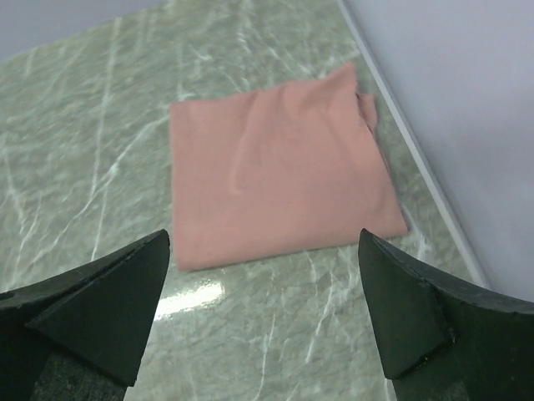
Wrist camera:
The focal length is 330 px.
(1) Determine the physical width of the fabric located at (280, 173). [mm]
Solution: Around 240 mm across.
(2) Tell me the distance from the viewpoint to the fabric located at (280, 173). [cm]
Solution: I'd estimate 37.6 cm.
